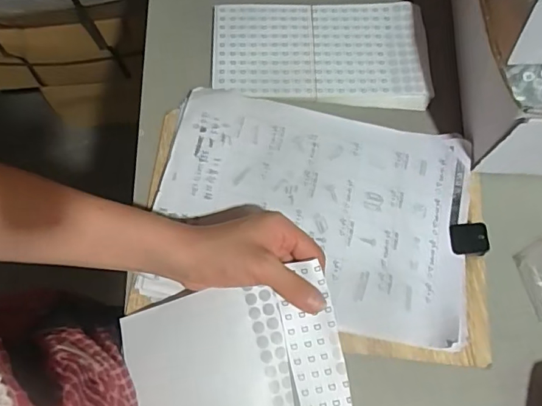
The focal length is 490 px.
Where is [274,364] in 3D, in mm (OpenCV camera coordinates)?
(3, 130, 392)

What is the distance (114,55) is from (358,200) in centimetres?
82.0

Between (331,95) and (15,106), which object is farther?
(15,106)

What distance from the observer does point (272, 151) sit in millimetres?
487

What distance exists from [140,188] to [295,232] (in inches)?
6.51

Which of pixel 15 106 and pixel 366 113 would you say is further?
pixel 15 106

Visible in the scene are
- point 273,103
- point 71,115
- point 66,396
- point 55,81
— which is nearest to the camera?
point 66,396

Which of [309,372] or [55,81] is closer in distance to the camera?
[309,372]

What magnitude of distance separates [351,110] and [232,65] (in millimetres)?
136

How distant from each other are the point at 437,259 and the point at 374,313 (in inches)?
3.17

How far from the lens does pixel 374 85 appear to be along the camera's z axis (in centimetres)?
52.4

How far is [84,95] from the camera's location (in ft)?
4.095

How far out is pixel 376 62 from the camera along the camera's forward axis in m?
0.532

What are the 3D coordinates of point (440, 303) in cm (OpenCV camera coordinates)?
(15.1, 9.0, 44.3)

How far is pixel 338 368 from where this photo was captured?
0.397 m

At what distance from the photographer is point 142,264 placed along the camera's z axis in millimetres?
386

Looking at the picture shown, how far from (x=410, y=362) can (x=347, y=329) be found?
6.2 centimetres

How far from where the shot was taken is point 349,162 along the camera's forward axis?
1.606ft

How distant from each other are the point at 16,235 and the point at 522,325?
0.441 meters

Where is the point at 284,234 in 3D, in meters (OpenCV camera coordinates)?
(0.011, 0.026, 0.403)

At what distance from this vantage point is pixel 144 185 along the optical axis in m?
0.471

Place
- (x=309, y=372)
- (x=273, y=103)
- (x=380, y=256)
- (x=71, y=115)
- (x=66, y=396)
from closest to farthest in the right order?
(x=66, y=396) → (x=309, y=372) → (x=380, y=256) → (x=273, y=103) → (x=71, y=115)

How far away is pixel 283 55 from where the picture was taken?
52.8 centimetres
